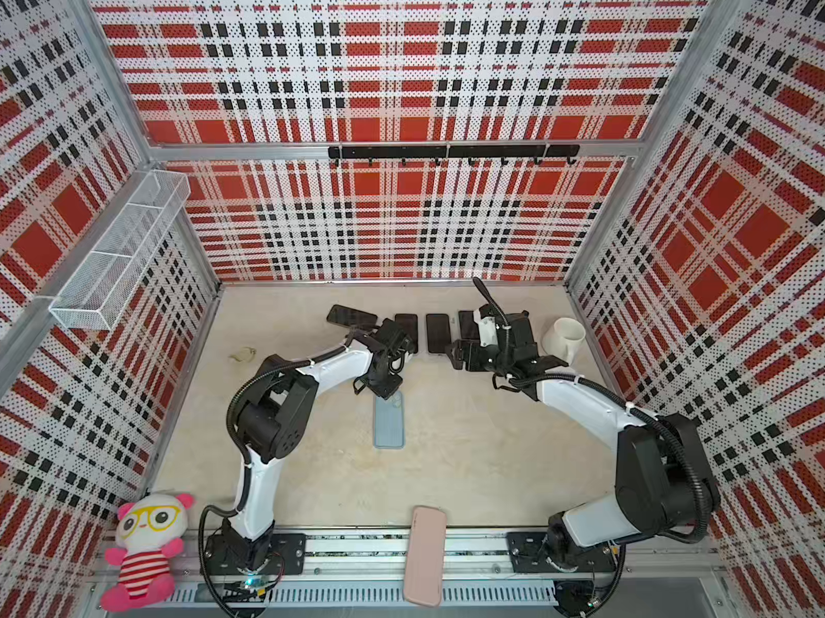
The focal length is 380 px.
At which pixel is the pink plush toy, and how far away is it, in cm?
(152, 527), 71.7 cm
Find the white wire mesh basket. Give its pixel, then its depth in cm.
(111, 273), 72.8 cm
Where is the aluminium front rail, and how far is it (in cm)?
(344, 565), 74.0 cm
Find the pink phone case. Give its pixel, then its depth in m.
(427, 534), 0.759 m
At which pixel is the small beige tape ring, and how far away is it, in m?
(247, 353), 1.045 m
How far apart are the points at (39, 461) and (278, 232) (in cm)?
75.7
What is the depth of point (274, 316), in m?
1.14
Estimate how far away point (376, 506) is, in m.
0.81
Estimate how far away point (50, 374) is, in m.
0.65
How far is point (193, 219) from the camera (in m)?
1.08
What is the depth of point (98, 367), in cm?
76.6
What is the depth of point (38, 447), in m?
0.63
